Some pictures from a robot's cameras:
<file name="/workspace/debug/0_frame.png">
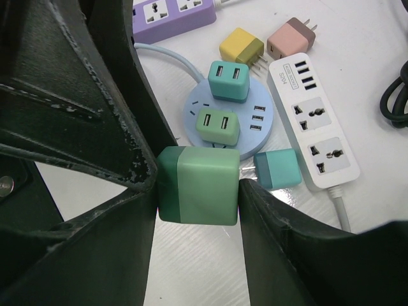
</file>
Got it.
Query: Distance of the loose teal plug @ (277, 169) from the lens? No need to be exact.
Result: around 0.27 meters
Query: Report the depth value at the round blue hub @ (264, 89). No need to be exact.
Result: around 0.29 meters
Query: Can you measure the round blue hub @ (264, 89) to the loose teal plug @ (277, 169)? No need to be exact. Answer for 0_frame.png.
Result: around 0.09 meters
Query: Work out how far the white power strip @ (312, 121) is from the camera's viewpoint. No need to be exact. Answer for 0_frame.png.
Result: around 0.27 meters
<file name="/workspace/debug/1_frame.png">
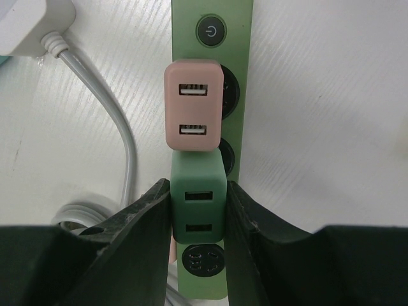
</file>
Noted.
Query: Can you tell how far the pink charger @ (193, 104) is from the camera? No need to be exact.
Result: around 0.11 meters
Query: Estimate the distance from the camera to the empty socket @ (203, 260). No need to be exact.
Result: around 0.21 meters
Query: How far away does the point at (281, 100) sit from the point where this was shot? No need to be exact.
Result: around 0.18 meters
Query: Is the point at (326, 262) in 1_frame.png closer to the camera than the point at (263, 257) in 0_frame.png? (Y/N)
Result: Y
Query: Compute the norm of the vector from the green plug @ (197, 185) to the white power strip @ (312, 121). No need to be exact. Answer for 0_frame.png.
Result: around 0.19 meters
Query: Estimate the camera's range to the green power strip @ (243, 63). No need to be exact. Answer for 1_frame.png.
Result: around 0.15 meters
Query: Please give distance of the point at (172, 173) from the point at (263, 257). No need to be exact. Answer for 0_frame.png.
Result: around 0.06 meters
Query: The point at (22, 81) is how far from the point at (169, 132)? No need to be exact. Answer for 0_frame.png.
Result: around 0.08 meters
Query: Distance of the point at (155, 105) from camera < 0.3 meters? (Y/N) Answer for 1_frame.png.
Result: Y
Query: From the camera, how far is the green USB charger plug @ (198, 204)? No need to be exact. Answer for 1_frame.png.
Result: around 0.12 meters
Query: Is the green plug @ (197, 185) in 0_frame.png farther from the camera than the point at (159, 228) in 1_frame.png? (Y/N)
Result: Y
